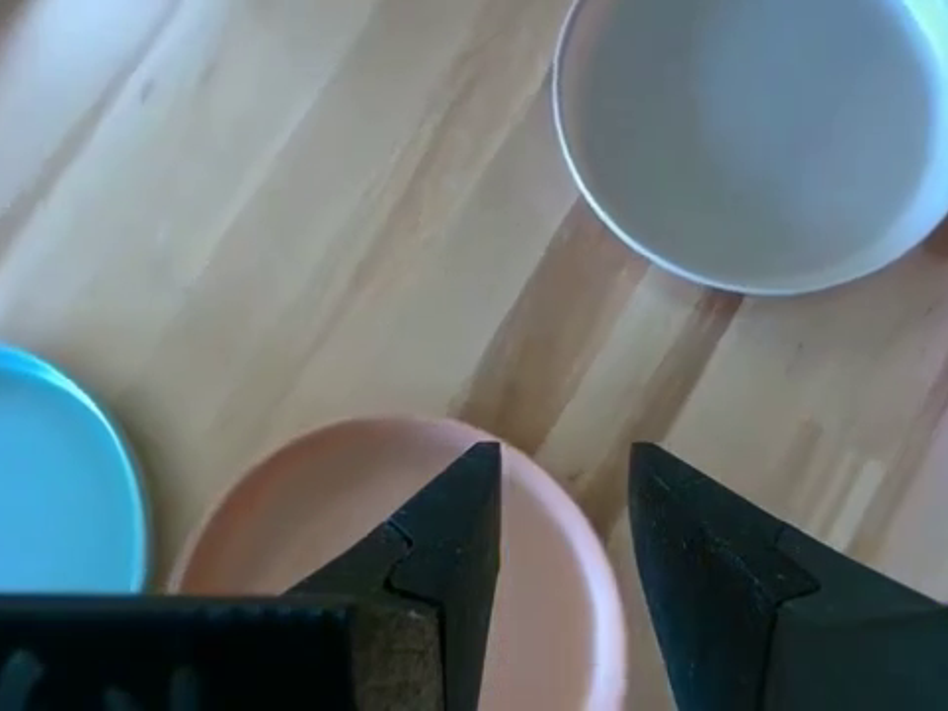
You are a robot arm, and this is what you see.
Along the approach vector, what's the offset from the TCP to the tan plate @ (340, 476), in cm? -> Close to 14.8 centimeters.
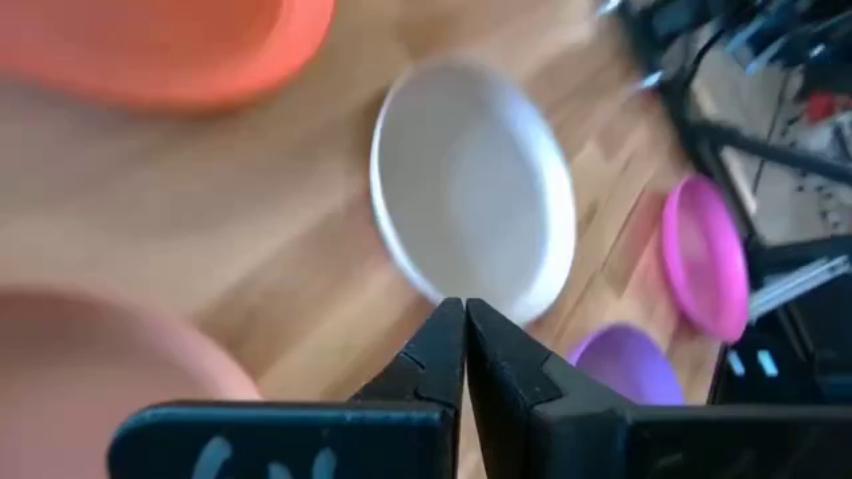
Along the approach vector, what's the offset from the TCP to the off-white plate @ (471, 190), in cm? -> Close to 20.4 centimeters.
